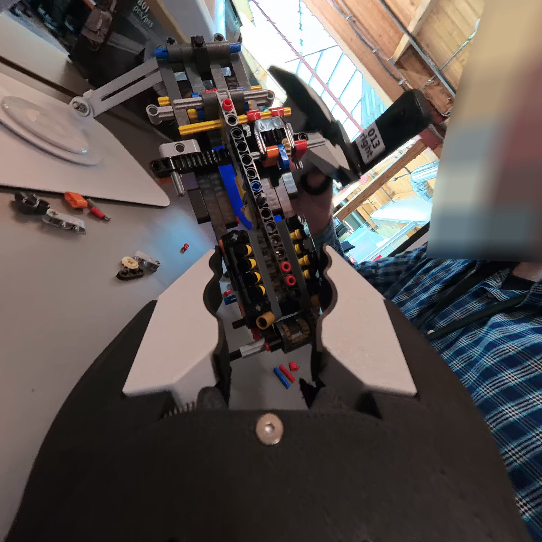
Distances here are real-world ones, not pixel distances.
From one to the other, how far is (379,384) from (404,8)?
4.702m

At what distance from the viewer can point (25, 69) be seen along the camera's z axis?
0.906 feet

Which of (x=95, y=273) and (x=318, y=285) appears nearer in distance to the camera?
(x=318, y=285)

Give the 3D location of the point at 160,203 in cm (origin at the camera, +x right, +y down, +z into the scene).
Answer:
(-14.6, -8.9, 30.1)

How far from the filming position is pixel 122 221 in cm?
22.3

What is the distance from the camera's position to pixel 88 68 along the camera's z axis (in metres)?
0.403

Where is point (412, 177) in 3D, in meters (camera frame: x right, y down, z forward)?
(2.485, -1.632, 3.991)

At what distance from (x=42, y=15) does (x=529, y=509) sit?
463.2cm

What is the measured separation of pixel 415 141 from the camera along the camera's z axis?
3.548 m

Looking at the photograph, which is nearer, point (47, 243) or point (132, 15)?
point (47, 243)

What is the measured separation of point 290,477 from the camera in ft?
0.139

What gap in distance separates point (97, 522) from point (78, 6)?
4.193 metres

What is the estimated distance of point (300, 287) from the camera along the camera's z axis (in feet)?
0.430

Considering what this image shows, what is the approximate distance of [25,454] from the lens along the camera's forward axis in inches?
3.41

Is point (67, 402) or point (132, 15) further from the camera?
point (132, 15)

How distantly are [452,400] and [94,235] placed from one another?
235mm

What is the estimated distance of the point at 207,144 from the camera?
0.142m

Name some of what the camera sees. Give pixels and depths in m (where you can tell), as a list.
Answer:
- red pin (184,248): 0.269 m
- tabletop (88,293): 0.148 m
- tan gear (130,262): 0.190 m
- blue axle (282,377): 0.239 m
- pale mat (123,187): 0.257 m
- clear round disc (44,129)
